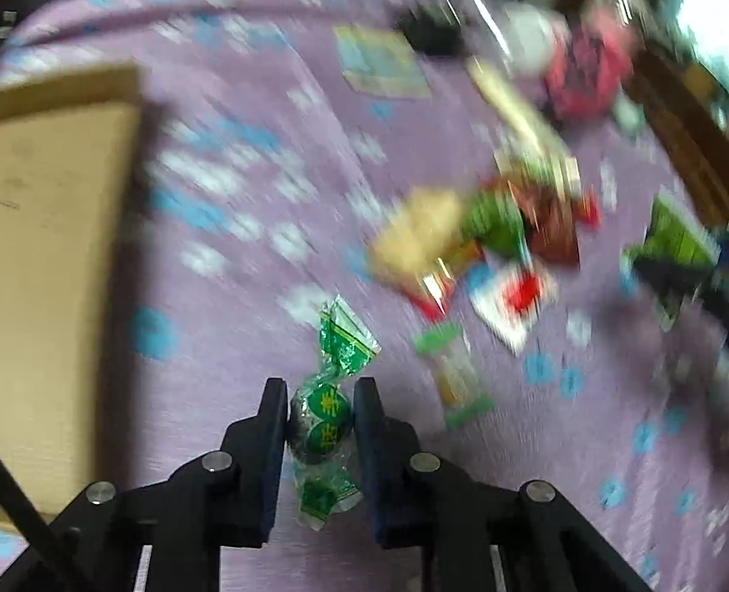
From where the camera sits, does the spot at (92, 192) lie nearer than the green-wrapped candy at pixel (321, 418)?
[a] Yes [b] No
b

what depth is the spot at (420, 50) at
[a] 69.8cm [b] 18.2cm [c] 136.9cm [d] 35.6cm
d

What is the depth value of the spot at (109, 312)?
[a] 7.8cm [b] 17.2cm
b

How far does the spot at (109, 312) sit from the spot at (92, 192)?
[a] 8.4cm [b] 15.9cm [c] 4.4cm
a

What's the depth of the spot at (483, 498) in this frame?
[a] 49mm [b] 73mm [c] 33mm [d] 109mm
b

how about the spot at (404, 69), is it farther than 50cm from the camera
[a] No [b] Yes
a

